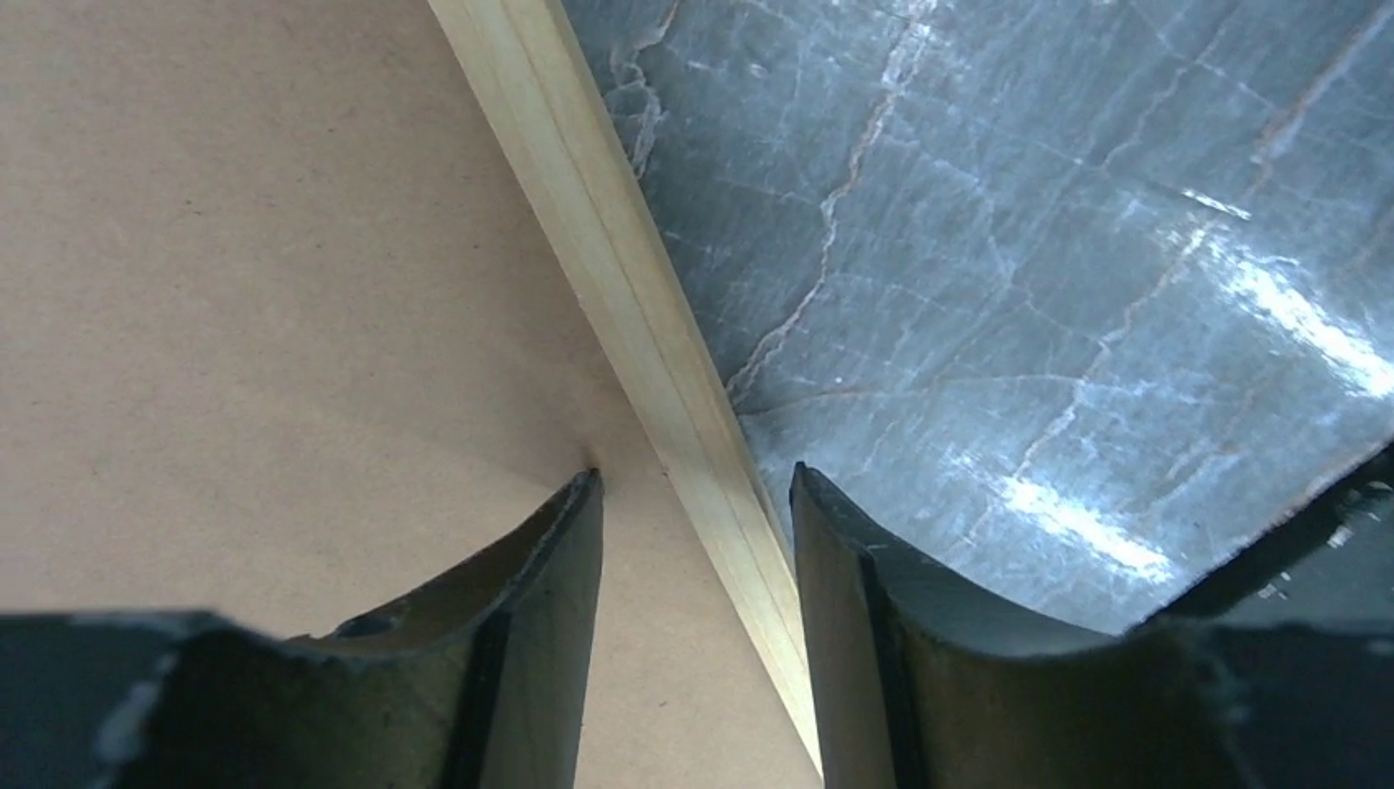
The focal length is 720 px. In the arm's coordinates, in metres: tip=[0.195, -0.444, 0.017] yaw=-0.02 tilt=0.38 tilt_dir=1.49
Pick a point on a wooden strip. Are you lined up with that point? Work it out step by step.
Wooden strip: at (510, 36)
Going straight down, the gripper lands at: (698, 485)
Gap right in the picture ~ -0.027 m
Gap up in the picture ~ 0.084 m
Picture right, in the arm's axes = (cos(yaw), sin(yaw)) = (cos(-0.02), sin(-0.02)) = (1.000, -0.020)
Picture up, in the arm's axes = (-sin(yaw), cos(yaw)) = (0.020, 1.000)
Move = gap right * picture right + gap up * picture up = -0.027 * (1.000, -0.020) + 0.084 * (0.020, 1.000) = (-0.025, 0.085) m
New position = tip + move = (0.195, -0.444) + (-0.025, 0.085) = (0.170, -0.359) m
Length of the move = sqrt((-0.025)**2 + 0.085**2) = 0.089 m
Lined up (within 0.02 m)? 0.089 >= 0.02, so no
